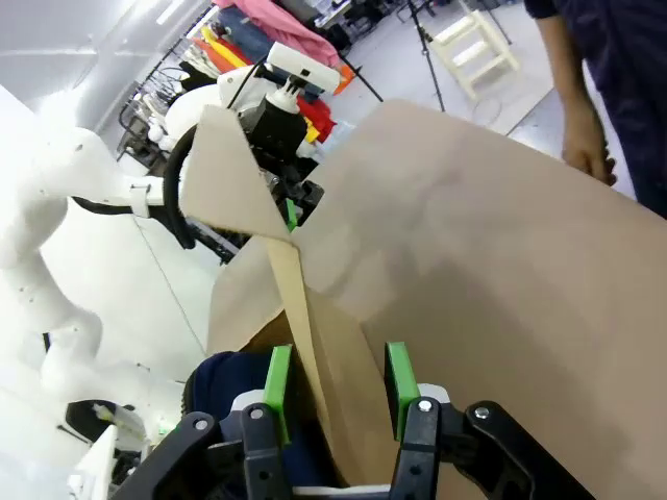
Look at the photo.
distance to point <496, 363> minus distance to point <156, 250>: -140.4 cm.
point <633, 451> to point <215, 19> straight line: 188.5 cm.
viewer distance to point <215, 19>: 142.0 cm.
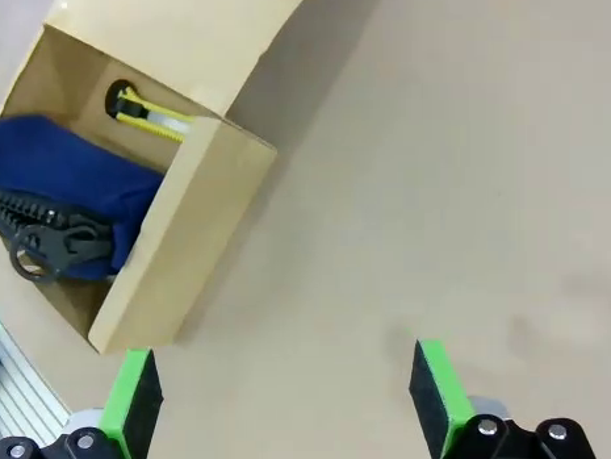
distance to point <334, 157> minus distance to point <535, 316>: 6.0 cm.
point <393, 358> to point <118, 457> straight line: 24.0 cm.
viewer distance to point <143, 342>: 34.0 cm.
